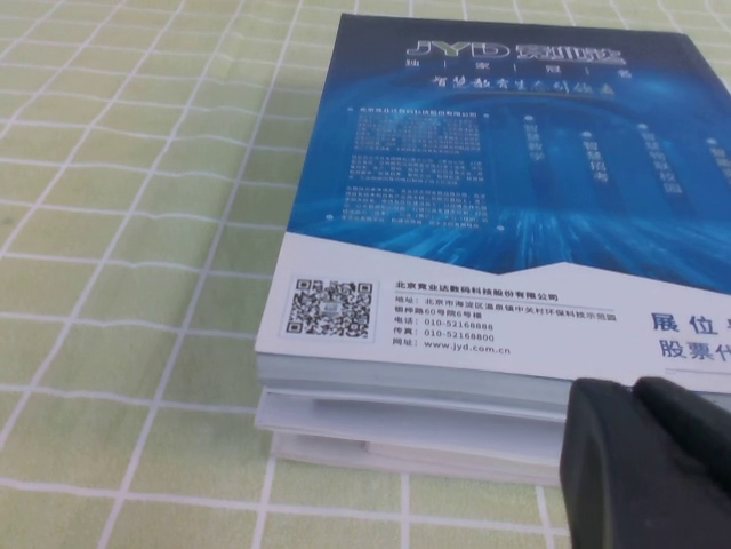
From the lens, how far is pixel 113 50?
1.631 ft

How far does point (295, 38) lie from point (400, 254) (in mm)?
338

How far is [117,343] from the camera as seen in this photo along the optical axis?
28.8 cm

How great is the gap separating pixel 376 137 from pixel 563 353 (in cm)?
14.1

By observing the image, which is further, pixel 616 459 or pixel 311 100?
pixel 311 100

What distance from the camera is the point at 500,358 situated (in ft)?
0.721

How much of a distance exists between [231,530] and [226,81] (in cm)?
32.9

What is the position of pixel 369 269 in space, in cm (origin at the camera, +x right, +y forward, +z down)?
(0.4, 24.8, -0.5)

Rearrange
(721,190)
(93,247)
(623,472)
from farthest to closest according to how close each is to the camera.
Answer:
(93,247)
(721,190)
(623,472)

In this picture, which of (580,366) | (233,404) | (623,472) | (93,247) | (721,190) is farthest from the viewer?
(93,247)

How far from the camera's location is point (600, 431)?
0.096 metres

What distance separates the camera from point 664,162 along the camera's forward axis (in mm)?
305

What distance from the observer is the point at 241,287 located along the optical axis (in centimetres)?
31.7

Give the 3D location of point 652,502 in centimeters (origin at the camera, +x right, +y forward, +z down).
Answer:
(3.1, 7.4, 2.3)

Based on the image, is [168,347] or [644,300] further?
[168,347]

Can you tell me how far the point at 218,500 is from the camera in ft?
0.778

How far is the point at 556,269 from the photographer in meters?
0.251

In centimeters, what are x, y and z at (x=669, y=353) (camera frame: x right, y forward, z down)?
(10.0, 22.4, 2.3)

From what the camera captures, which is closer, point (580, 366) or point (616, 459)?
point (616, 459)

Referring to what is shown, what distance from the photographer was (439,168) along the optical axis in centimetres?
29.8

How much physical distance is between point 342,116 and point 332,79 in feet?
0.124

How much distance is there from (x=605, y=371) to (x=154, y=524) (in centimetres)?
15.4

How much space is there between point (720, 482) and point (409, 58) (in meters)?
0.328
